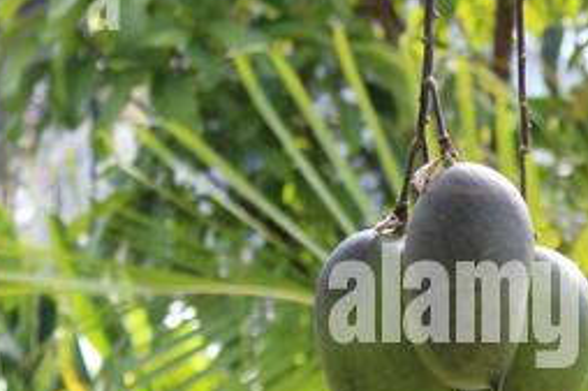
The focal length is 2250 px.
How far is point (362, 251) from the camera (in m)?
1.00
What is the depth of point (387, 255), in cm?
100.3
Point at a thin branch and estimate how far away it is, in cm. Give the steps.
Location: (441, 123)
Opposite edges: (431, 79), (450, 158)
Apparent span = sqrt((450 - 431)^2 + (158 - 79)^2) = 81 px
Actual span ≈ 3.7 cm
Distance = focal length * actual span / apparent span = 2250 * 3.7 / 81 = 102.8 cm
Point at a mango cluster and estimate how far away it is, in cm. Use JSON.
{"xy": [447, 364], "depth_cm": 96.8}
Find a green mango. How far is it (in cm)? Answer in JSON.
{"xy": [378, 364], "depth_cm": 99.9}
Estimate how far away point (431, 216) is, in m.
0.97
